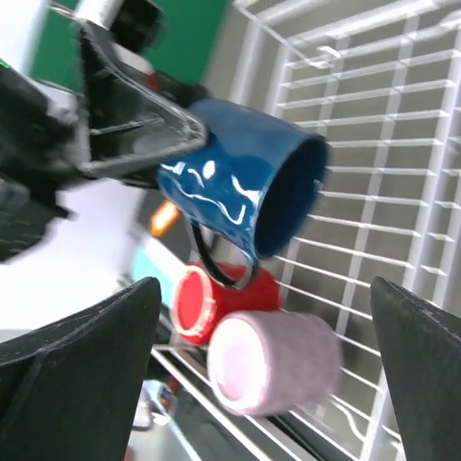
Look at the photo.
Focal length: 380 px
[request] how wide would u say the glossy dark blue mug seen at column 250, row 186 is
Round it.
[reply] 0.10 m.
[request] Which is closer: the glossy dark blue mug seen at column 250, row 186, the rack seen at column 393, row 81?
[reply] The glossy dark blue mug.
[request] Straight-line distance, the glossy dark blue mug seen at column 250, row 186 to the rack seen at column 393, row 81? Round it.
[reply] 0.29 m.
